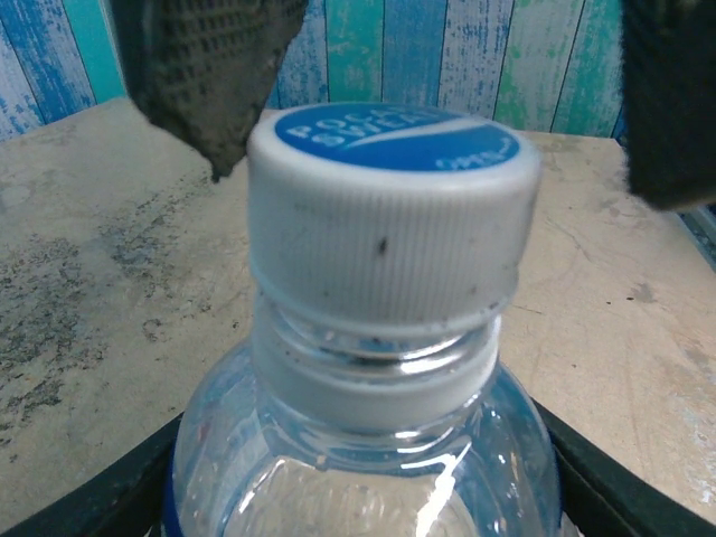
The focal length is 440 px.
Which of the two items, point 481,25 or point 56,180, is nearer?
point 56,180

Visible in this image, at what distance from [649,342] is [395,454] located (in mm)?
241

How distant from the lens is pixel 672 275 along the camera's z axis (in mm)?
305

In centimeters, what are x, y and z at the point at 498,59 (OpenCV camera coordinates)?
(18.3, -27.7, 57.4)

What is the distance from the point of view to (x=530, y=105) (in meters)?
0.598

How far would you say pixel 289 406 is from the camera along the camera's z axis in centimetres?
7.5

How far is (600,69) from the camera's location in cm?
55.6

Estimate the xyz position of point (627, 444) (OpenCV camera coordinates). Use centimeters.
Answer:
(12.2, 8.0, 19.8)

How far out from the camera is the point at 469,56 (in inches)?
22.82

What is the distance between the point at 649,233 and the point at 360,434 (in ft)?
1.215

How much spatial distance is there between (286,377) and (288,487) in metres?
0.017

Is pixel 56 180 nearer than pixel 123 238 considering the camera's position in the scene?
No

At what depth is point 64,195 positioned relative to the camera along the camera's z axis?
1.289 ft

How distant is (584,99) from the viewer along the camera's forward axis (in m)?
0.578

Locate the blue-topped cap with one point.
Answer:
[392, 214]

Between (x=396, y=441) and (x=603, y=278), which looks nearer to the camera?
(x=396, y=441)

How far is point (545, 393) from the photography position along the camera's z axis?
0.723 ft

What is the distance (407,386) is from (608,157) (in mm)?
517
